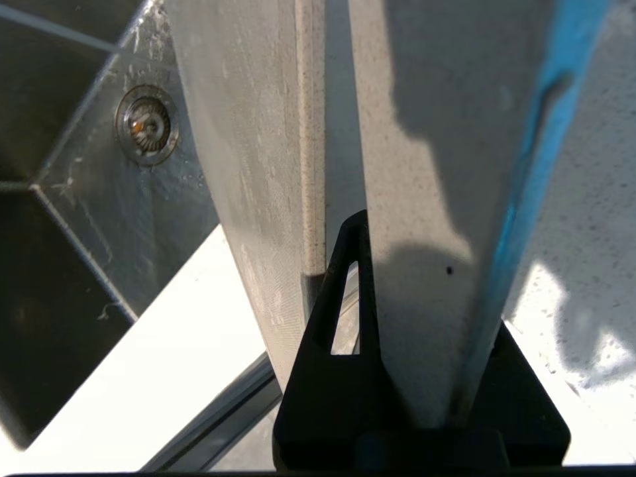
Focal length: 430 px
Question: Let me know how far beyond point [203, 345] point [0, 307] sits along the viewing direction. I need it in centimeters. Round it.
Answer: 22 cm

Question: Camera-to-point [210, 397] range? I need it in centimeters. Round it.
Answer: 36 cm

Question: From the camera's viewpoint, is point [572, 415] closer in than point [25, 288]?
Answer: yes

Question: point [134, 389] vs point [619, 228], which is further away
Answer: point [134, 389]

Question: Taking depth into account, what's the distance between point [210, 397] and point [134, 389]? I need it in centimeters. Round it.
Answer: 8 cm

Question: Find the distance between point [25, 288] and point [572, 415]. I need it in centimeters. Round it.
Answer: 67 cm

